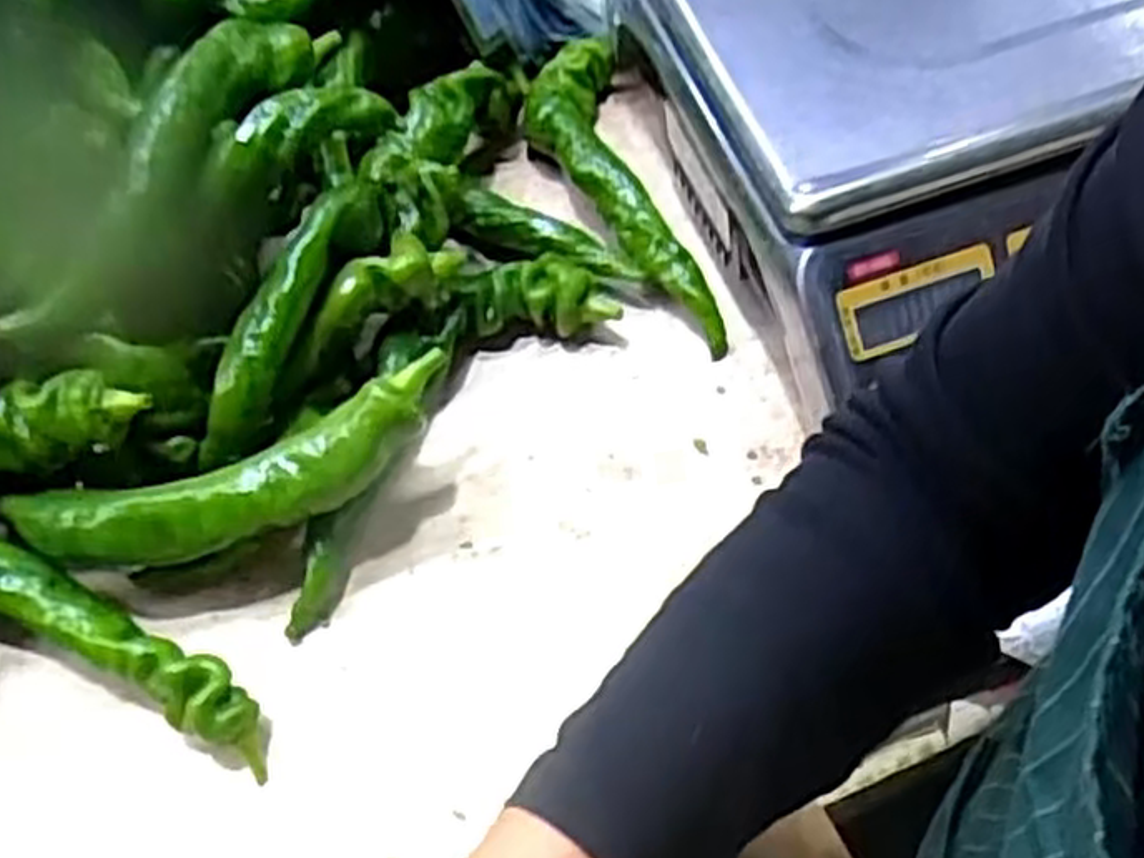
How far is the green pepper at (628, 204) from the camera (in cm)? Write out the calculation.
Edge pixels: (584, 38), (716, 360)
Physical size ≈ 18.6 cm
Size in the image = √((716 − 584)² + (360 − 38)²) = 348 px
Focal length ≈ 1180 px
Depth = focal length × physical size / size in the image = 1180 × 18.6 / 348 = 63.1 cm
